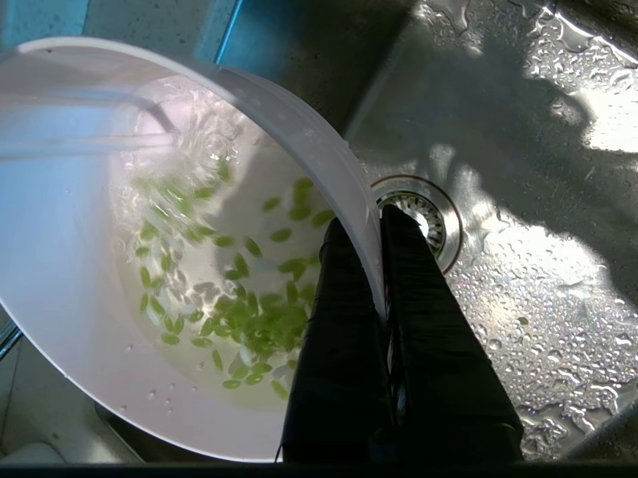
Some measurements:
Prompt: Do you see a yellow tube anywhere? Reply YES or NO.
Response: NO.

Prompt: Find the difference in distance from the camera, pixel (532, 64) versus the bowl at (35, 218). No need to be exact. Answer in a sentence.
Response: Along the optical axis, pixel (532, 64) is offset behind the bowl at (35, 218) by 7 in.

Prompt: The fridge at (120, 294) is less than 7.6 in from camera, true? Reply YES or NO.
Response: I don't see a fridge.

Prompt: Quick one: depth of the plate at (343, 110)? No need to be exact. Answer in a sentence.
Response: I don't see a plate.

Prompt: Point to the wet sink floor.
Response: (580, 265)

